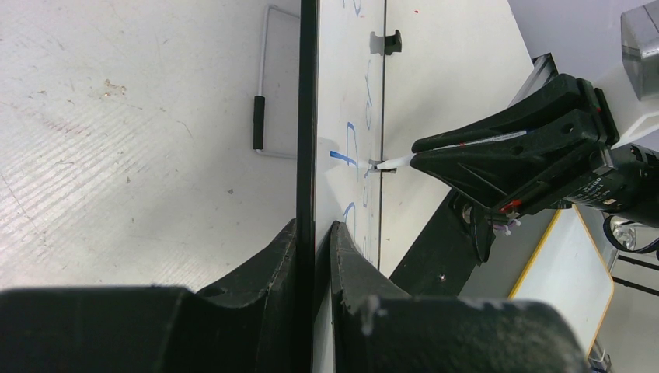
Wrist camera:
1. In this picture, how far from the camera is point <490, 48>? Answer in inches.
21.6 inches
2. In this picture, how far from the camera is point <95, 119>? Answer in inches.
10.4 inches
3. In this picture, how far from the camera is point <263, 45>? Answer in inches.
13.3 inches
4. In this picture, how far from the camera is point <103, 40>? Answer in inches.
10.4 inches
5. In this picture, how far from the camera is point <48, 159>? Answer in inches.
9.8 inches
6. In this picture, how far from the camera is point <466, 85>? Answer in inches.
20.4 inches
